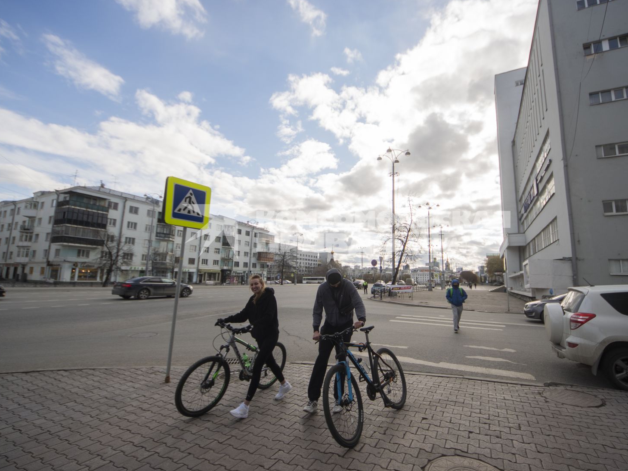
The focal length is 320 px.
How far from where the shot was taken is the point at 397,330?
10.6m

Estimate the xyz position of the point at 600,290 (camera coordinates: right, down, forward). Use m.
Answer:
(4.98, 0.95, 5.15)

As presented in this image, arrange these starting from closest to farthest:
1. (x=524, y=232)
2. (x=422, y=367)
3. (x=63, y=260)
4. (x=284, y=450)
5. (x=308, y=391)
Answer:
1. (x=284, y=450)
2. (x=308, y=391)
3. (x=422, y=367)
4. (x=524, y=232)
5. (x=63, y=260)

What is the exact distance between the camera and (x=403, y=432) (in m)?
3.44

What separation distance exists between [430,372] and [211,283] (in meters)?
69.2

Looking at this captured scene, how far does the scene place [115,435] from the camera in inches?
144

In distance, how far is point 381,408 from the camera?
415 cm

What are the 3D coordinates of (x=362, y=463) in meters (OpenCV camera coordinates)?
(0.46, 2.05, 2.91)

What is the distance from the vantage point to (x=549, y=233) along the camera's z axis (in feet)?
72.7

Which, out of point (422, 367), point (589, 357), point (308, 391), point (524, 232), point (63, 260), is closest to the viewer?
point (308, 391)

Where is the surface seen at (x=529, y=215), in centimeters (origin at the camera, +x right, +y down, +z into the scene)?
(2346, -220, 3289)

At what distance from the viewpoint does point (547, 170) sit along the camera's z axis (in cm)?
2193

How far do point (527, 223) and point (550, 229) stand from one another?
15.4m

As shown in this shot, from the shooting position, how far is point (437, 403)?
166 inches

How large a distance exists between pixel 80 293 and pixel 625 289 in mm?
29569

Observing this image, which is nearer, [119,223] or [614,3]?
[614,3]

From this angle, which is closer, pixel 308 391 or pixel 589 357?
pixel 308 391

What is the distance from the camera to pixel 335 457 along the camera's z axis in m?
3.02

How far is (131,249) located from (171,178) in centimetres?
6179

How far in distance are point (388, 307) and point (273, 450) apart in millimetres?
17548

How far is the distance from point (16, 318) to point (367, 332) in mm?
13577

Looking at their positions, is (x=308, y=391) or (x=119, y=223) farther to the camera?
(x=119, y=223)

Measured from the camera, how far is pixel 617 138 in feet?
53.2
